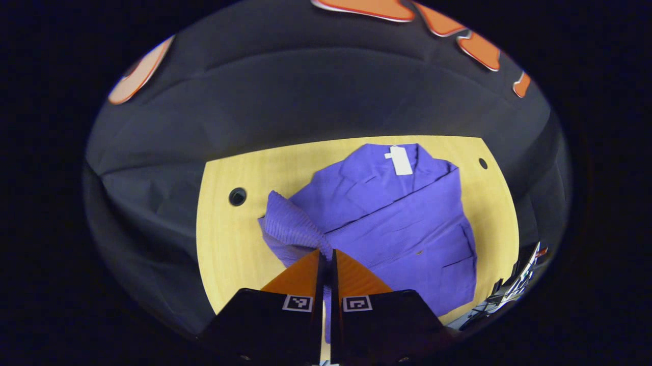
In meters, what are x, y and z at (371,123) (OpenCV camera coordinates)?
(0.123, -0.198, 0.390)

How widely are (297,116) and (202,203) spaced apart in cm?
42.5

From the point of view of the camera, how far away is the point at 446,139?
48.5cm

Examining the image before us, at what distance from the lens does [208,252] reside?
358 mm

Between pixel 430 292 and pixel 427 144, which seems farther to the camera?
pixel 427 144

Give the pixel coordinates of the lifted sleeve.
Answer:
(290, 226)

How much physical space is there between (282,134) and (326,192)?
0.20 metres

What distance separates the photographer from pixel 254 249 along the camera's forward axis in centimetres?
36.1

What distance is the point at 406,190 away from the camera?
0.41 meters

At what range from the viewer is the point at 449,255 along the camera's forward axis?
320mm

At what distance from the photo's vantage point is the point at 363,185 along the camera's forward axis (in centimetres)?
42.1

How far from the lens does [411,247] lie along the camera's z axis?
1.112 feet

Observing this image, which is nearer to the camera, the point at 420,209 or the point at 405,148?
the point at 420,209

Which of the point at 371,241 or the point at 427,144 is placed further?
the point at 427,144

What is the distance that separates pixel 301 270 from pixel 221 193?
17.77 inches

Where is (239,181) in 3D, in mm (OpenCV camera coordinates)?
(-259, -28, 446)

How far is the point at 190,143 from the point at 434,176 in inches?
27.31

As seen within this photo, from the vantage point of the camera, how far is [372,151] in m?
0.46

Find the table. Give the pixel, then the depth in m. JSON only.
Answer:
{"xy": [229, 239], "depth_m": 0.373}
